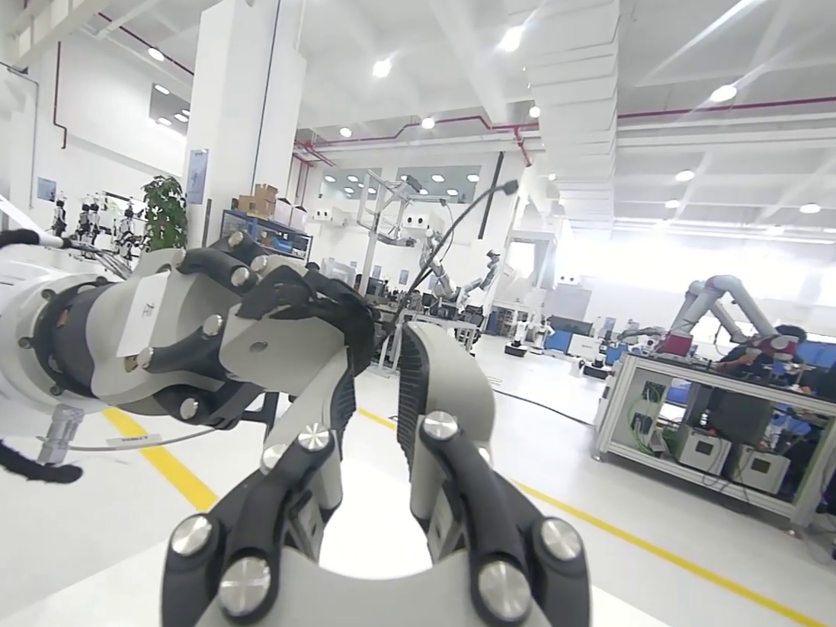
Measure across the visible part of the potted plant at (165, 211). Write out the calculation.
Physical span ≈ 57.3 cm
Edge pixels: (144, 213), (184, 210)
Apparent span = √((184 - 144)² + (213 - 210)²) = 40 px
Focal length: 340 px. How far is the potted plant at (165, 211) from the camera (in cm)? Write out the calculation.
Distance = focal length × physical span / apparent span = 340 × 57.3 / 40 = 487.1 cm
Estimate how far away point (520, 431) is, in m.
3.14
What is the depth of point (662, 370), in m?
2.72
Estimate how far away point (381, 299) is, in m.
4.78
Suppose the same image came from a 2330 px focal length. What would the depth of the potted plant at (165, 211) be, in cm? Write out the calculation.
Distance = focal length × physical span / apparent span = 2330 × 57.3 / 40 = 3337.7 cm
